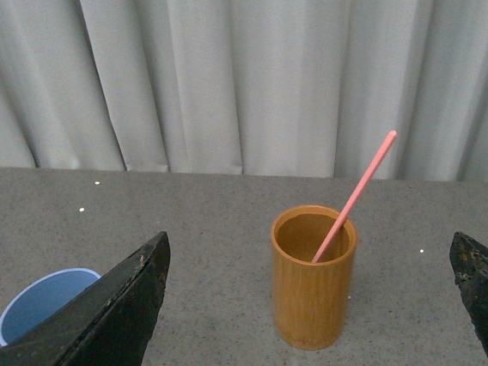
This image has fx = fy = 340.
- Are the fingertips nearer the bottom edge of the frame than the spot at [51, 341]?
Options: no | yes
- no
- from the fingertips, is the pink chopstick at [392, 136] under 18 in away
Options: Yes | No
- Yes
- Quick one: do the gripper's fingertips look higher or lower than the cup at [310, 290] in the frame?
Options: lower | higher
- higher
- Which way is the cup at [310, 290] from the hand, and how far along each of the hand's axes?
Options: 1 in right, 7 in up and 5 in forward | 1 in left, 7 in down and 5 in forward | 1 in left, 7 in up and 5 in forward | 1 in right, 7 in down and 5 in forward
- 1 in right, 7 in down and 5 in forward
